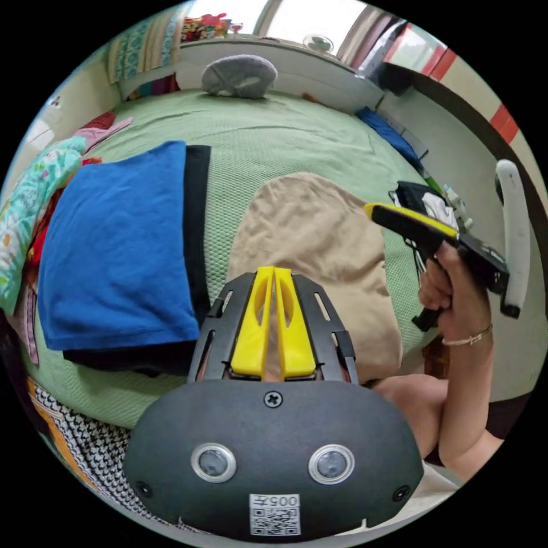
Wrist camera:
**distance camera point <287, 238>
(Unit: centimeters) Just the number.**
25.7

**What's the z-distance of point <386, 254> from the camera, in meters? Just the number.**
0.302

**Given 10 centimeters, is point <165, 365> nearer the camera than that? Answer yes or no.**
no

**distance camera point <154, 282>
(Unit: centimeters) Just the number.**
12.9

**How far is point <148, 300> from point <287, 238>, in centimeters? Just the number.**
21.2

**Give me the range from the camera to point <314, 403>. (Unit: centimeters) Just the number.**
4.5

